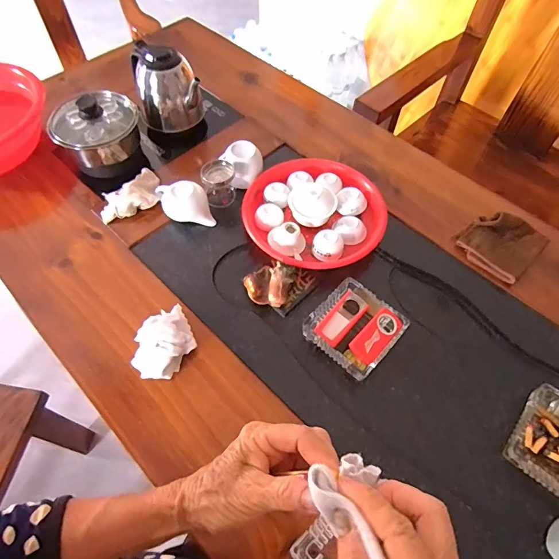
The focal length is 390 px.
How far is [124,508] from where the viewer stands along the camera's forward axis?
28.8cm

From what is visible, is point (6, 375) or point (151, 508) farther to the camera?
point (6, 375)

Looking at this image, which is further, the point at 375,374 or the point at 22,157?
the point at 22,157

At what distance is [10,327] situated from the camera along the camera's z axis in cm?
137.5

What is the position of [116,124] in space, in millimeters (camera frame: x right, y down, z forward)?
(-322, -306, 769)

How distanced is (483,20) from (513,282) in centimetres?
101.3

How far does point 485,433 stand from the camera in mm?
540

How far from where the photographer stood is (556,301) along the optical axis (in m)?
0.637

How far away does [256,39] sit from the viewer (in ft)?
6.877

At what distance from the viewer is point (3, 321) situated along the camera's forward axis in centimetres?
137.6

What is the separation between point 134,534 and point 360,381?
36.8cm

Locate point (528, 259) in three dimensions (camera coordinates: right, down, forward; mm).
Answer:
(429, -35, 670)

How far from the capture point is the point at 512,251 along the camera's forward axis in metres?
0.674

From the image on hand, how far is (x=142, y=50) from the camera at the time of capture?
0.778 meters

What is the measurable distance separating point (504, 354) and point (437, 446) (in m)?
0.185

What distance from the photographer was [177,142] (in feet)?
2.968

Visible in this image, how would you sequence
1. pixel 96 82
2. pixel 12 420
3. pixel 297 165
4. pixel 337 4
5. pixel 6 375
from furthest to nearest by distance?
pixel 337 4
pixel 6 375
pixel 96 82
pixel 12 420
pixel 297 165

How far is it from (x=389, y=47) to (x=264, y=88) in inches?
40.05

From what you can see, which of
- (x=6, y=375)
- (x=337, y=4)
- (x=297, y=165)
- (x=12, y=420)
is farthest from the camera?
(x=337, y=4)

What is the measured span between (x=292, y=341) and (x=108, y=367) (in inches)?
10.96

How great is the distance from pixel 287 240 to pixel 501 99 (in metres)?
1.244

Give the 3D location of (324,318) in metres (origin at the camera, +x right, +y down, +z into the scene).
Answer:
(0.069, 0.059, 0.594)

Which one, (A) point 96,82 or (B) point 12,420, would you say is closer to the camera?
(B) point 12,420
